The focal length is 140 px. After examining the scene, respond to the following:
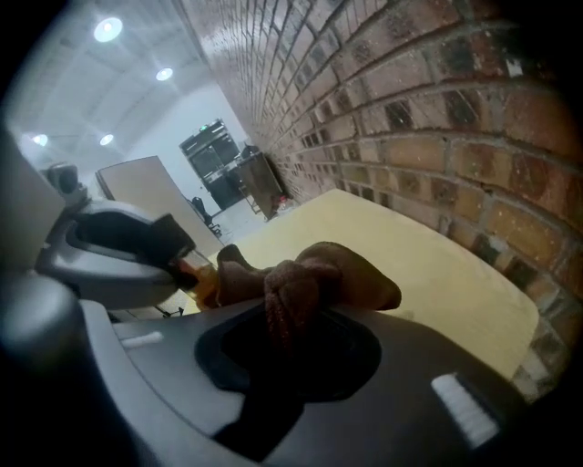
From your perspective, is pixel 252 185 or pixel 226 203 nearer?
pixel 252 185

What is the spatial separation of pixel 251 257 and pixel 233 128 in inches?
199.53

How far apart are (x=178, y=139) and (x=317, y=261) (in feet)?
18.582

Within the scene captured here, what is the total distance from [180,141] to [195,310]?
544.5 cm

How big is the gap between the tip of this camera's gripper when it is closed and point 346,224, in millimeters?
261

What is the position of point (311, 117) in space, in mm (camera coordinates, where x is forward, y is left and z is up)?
(372, -65, 357)

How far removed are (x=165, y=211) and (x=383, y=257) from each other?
6.384 ft

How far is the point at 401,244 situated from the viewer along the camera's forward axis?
20.6 centimetres

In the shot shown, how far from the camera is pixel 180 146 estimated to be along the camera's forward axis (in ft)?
11.031

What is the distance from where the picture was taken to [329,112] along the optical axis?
0.290 metres

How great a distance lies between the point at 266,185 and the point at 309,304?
1918mm

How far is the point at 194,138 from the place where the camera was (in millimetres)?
3458

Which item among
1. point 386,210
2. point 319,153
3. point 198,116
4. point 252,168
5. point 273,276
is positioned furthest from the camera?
point 198,116

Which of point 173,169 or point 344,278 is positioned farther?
point 173,169

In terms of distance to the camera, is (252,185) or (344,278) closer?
(344,278)

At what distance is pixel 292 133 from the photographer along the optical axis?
23.49 inches

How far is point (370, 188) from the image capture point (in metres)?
0.325

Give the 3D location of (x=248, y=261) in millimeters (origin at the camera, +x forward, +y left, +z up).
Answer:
(375, 124, -94)

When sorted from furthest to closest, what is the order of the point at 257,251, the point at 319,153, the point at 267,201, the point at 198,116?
1. the point at 198,116
2. the point at 267,201
3. the point at 319,153
4. the point at 257,251

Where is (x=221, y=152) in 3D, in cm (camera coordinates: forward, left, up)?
(394.2, 231.6, 248.7)

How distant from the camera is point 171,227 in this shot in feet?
0.332

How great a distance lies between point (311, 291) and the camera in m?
0.083

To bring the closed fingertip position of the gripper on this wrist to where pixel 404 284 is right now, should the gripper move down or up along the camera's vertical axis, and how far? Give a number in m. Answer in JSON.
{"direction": "down", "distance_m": 0.027}

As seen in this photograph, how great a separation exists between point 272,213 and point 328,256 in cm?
196.3

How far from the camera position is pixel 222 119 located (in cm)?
350.7

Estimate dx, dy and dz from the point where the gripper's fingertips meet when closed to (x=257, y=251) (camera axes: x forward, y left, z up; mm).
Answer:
(291, 95, -16)

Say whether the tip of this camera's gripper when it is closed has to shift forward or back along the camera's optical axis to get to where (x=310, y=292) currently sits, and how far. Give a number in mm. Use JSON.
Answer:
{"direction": "back", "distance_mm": 25}
